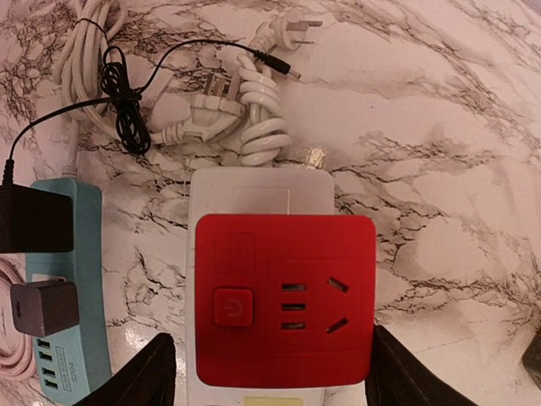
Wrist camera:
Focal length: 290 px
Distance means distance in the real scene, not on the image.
Operator: Checking: how far is pixel (383,178) from pixel (439,310)?
Robot: about 10.2 centimetres
Operator: Tell me the distance between the camera and pixel (259,30).
Robot: about 18.4 centimetres
Operator: Say the depth of pixel (383,178).
Robot: about 18.3 centimetres
Operator: how far is it pixel (139,120) to pixel (382,131)
Robot: about 16.5 centimetres
Operator: From where this photo was taken, how far away is pixel (452,99)?
Robot: about 19.1 centimetres
Operator: How far is pixel (382,131) from where the picture was taken?
Robot: about 18.8 centimetres
Operator: Depth reading at pixel (139,120)?
Robot: about 17.6 centimetres
